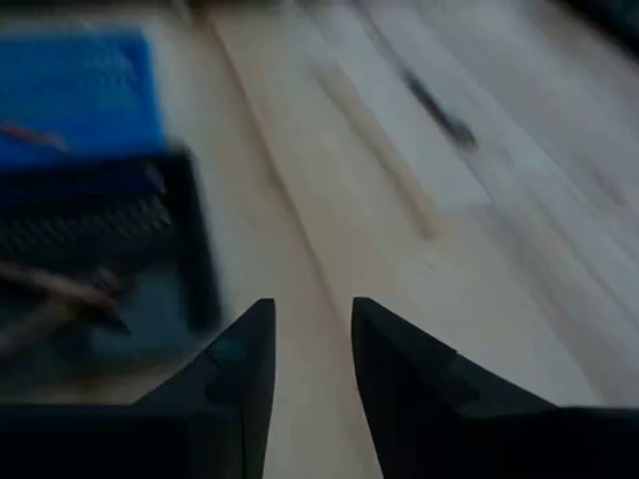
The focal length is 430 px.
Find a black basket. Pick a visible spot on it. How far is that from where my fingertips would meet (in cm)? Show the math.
Where the fingertips would meet: at (313, 314), depth ≈ 10.9 cm
Black basket: at (83, 214), depth ≈ 24.0 cm
Ahead = object depth - fingertip depth = 24.0 - 10.9 = 13.1 cm
Right of the fingertips ≈ -11.5 cm
Down from the fingertips ≈ -3.3 cm
Total distance = √(ahead² + right² + down²) = √(13.1² + (-11.5)² + (-3.3)²) = 17.7 cm
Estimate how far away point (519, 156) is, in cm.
32.1
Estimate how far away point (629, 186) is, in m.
0.309
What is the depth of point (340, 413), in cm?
20.4
